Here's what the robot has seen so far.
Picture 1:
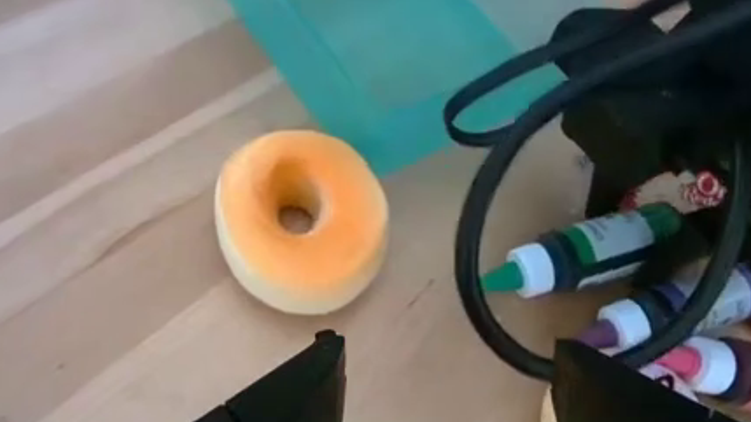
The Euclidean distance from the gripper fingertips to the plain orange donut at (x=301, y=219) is 19.5cm.
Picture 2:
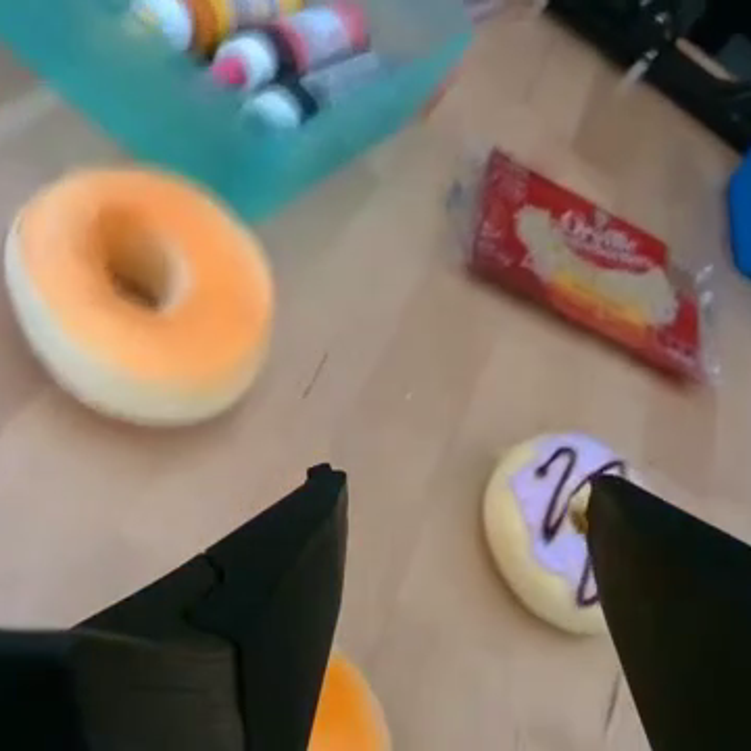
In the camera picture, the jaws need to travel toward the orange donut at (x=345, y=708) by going down.
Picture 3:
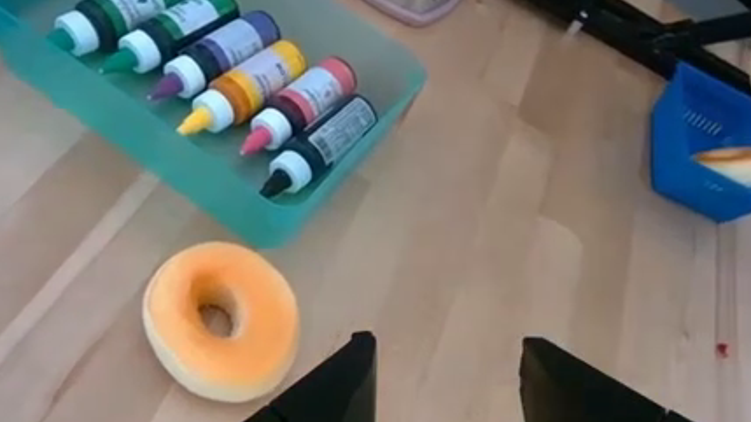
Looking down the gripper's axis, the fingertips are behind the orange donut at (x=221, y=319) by 21.1cm.
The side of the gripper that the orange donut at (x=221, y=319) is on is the left.
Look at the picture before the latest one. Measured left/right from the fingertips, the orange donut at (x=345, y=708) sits 2.7cm left.
